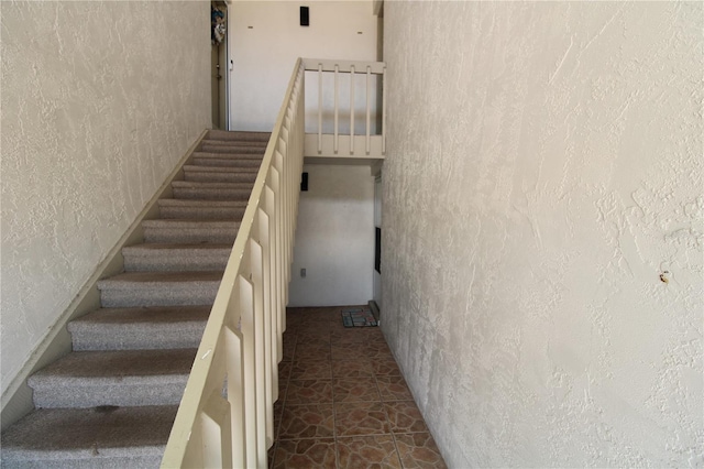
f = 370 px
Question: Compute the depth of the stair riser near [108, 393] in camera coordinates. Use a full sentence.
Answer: The stair riser near [108, 393] appears at a camera distance of 2.15 metres.

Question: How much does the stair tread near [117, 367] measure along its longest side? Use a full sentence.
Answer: The length of the stair tread near [117, 367] is about 0.96 metres.

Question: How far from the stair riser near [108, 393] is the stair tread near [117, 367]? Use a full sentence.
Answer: The Euclidean distance from the stair tread near [117, 367] to the stair riser near [108, 393] measures 0.15 metres.

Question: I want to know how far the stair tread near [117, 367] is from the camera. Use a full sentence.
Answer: Along the camera's viewing axis, the stair tread near [117, 367] is 2.23 metres out.

